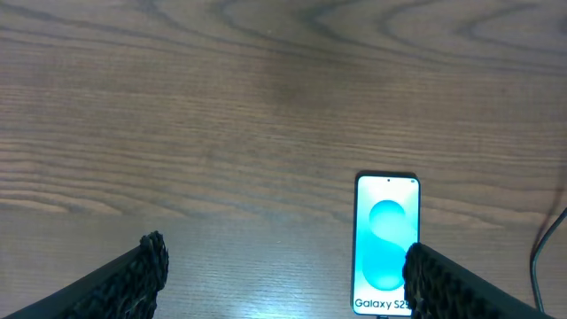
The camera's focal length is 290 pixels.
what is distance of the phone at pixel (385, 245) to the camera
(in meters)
0.33

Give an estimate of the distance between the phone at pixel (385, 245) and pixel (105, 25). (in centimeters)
42

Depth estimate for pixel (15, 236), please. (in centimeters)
32

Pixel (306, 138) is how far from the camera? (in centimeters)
34

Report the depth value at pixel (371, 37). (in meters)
0.35

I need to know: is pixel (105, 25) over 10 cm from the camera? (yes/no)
Yes.

